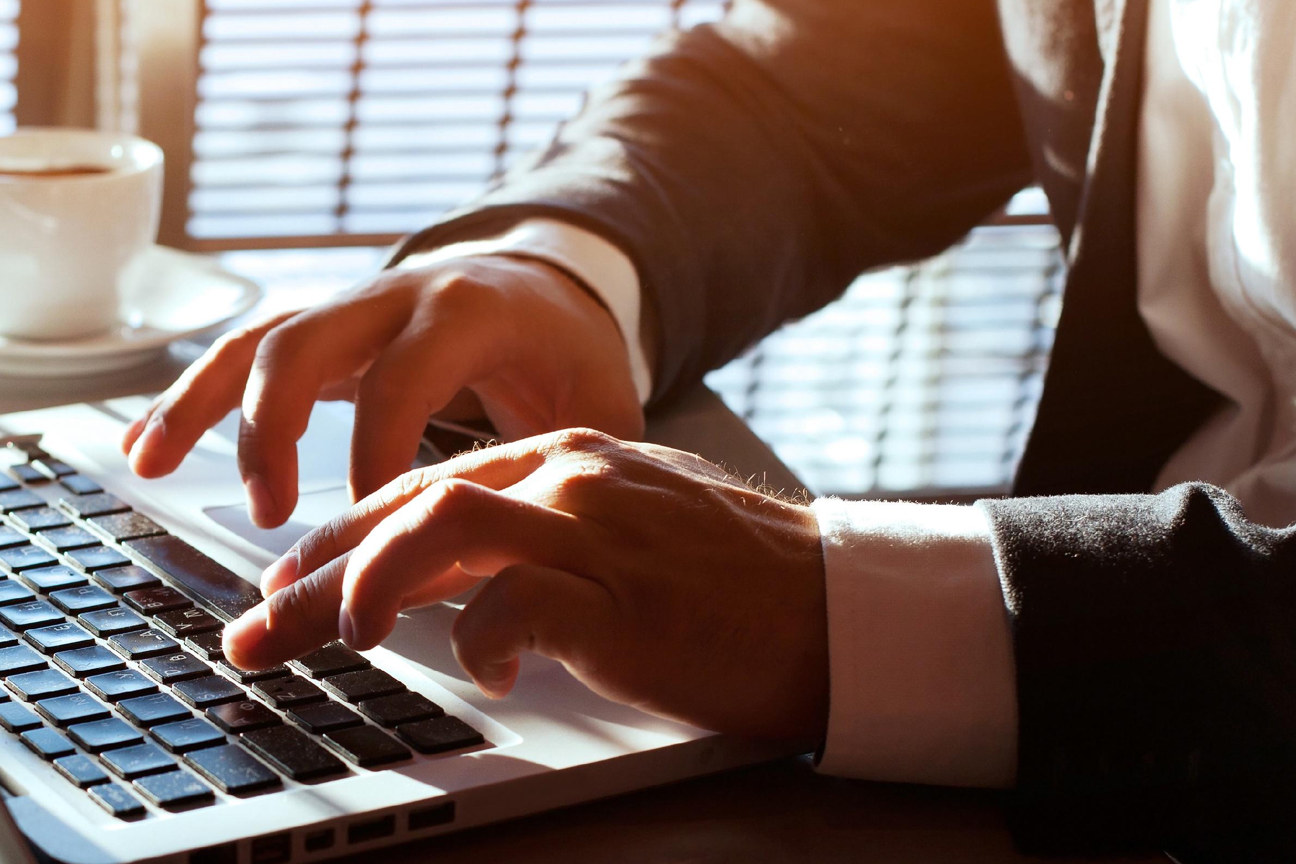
* **the surface at <502, 572> depth from viewpoint:** 696 mm
* **the white shirt cuff located at <918, 645> vs the white coffee cup located at <34, 226> farther:** the white coffee cup
* **the black keyboard key located at <196, 573> to the white coffee cup located at <34, 226> straight line:** 265 mm
* **more remote of the black keyboard key located at <196, 573> and the surface at <1207, 325>:** the surface at <1207, 325>
* **depth of the laptop keyboard located at <113, 638>:** 733 mm
